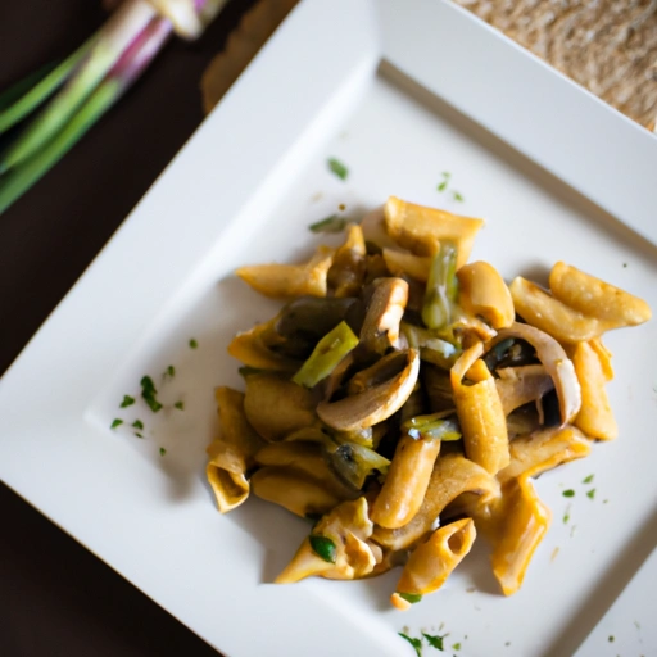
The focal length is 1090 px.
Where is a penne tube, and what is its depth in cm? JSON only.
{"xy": [480, 412], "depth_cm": 37.1}
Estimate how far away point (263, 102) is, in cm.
40.4
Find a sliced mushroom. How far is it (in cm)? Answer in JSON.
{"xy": [372, 401], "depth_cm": 36.6}
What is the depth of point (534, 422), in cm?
39.2
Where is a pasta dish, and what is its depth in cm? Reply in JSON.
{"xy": [415, 401], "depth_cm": 38.6}
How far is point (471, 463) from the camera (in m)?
0.378
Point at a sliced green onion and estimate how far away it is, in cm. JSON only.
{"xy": [440, 288], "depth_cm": 38.6}
